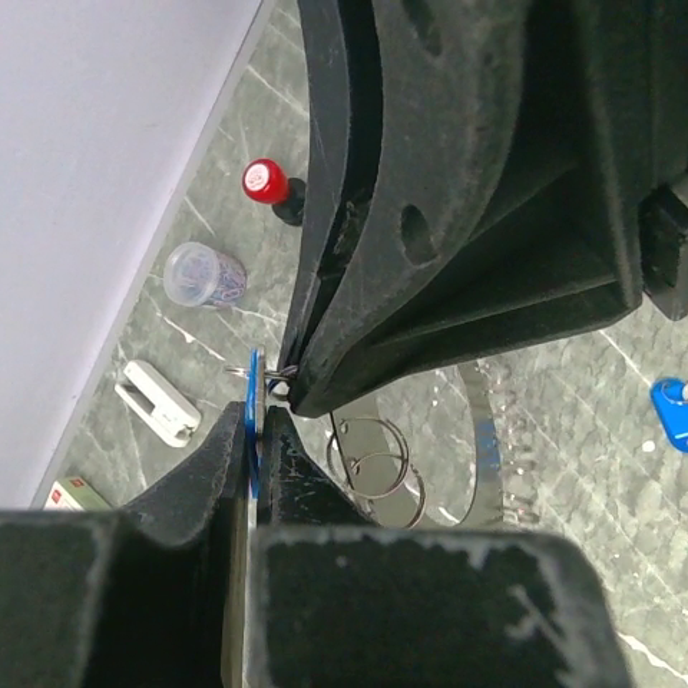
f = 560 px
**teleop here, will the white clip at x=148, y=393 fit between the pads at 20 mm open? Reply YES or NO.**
NO

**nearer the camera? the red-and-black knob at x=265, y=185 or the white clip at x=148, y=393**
The red-and-black knob

